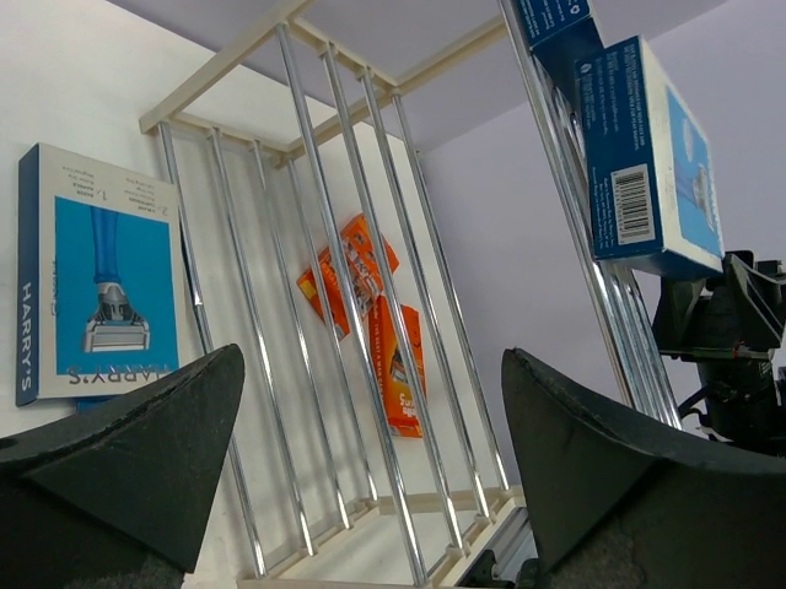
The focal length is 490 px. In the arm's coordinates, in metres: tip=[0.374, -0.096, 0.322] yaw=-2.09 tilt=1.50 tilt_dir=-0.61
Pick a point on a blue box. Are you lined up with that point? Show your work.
Blue box: pixel (560, 27)
Going straight down, the gripper lands at: (0, 475)
Gap right in the image: about 0.055 m
Gap up in the image: about 0.195 m
Image right, in the arm's axes = (cos(yaw), sin(yaw)) = (cos(-2.09), sin(-2.09)) = (-0.496, -0.868)
Image up, in the arm's axes = (-sin(yaw), cos(yaw)) = (0.868, -0.496)
Move = gap right * image right + gap up * image up = 0.055 * (-0.496, -0.868) + 0.195 * (0.868, -0.496) = (0.142, -0.144) m
Goal = tip + move = (0.374, -0.096) + (0.142, -0.144) = (0.516, -0.240) m
Distance to move = sqrt(0.142^2 + (-0.144)^2) = 0.202 m
Lined up (within 0.02 m)? 0.202 >= 0.02, so no
